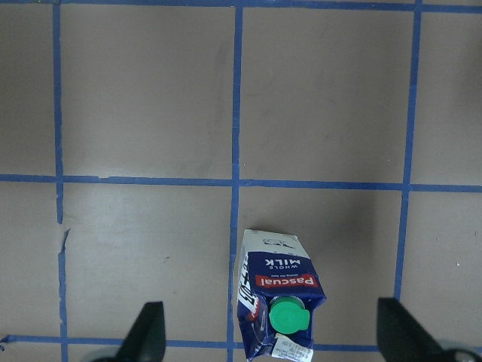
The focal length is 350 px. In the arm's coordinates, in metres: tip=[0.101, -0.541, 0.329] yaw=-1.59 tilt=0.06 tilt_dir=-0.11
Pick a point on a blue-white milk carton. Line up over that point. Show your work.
Blue-white milk carton: pixel (280, 301)
Spot straight below the gripper: (252, 213)
Gap right in the image ≈ 0.019 m
Gap up in the image ≈ -0.054 m
Image right, in the arm's axes = (cos(yaw), sin(yaw)) = (cos(-1.59), sin(-1.59)) = (-0.019, -1.000)
Image up, in the arm's axes = (-sin(yaw), cos(yaw)) = (1.000, -0.019)
Move = gap right × image right + gap up × image up = 0.019 × (-0.019, -1.000) + (-0.054) × (1.000, -0.019) = (-0.054, -0.018) m
Goal = tip + move = (0.101, -0.541) + (-0.054, -0.018) = (0.047, -0.559) m
Length of the move = √((-0.054)² + (-0.018)²) = 0.057 m
Lined up before moving (within 0.02 m)? 0.057 ≥ 0.02, so no
